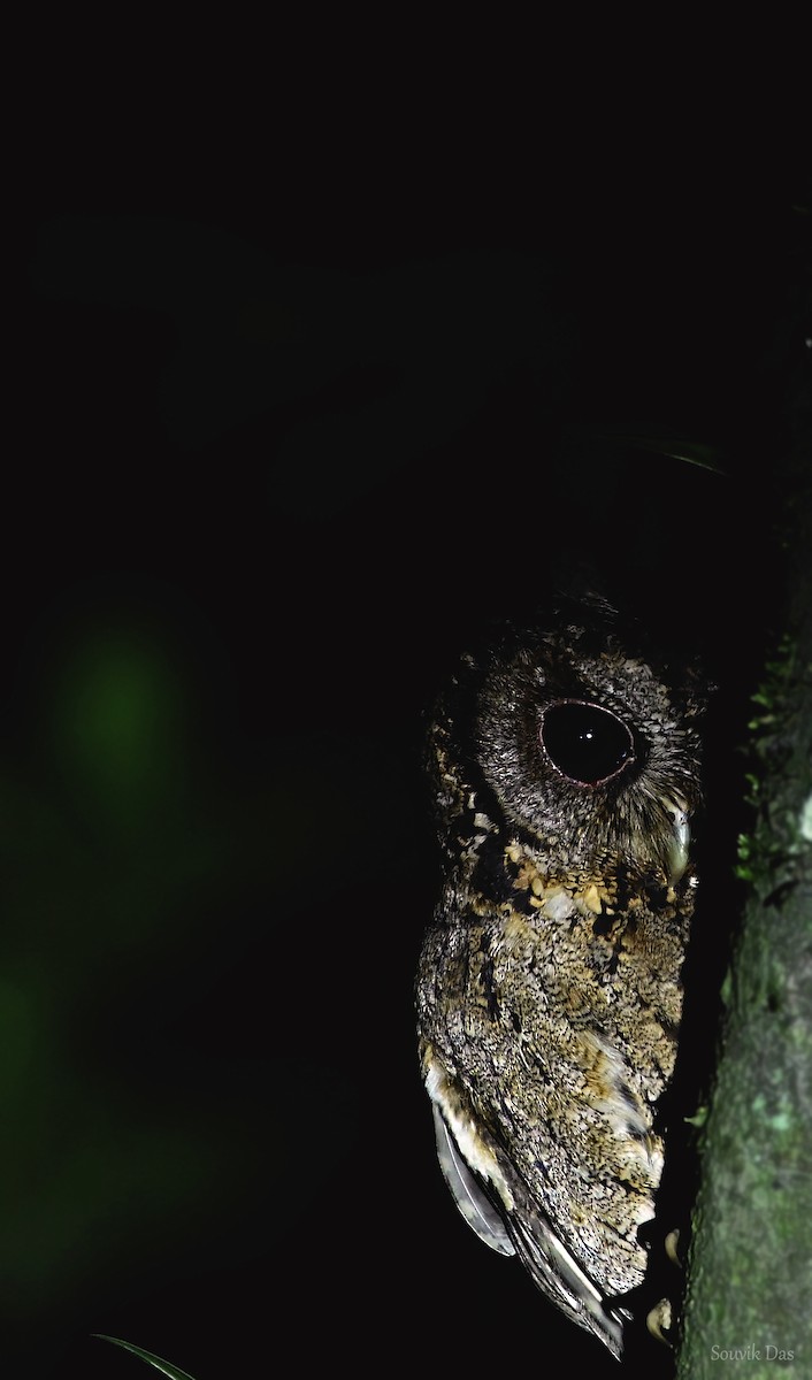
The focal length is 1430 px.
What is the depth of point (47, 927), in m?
0.507
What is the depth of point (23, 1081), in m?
0.491
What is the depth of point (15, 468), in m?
0.553
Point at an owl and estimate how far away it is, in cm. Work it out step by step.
Pixel: (559, 944)
Edge pixels: (554, 1303), (571, 602)
Size in pixels = sqrt((571 - 554)**2 + (1303 - 602)**2) = 701 px
Actual size ~ 18.5 cm
Depth = focal length * actual size / size in pixels = 1430 * 18.5 / 701 = 37.7 cm
